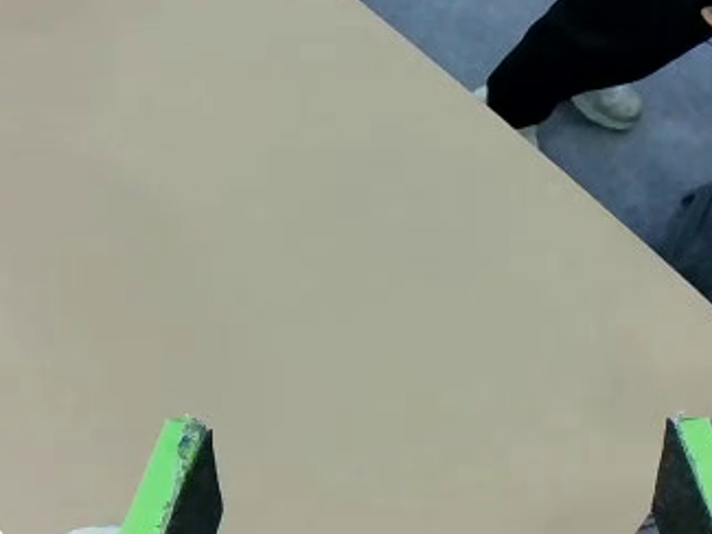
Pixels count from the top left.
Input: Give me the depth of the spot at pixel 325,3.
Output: 76.9 cm
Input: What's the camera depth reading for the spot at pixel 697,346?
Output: 72.5 cm
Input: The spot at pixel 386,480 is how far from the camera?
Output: 66.8 cm
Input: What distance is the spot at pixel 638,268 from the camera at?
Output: 73.8 cm
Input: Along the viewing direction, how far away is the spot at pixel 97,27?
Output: 74.0 cm
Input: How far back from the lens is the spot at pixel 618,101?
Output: 175.9 cm
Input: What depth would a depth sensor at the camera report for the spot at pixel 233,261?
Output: 70.0 cm
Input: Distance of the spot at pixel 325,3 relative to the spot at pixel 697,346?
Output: 50.6 cm
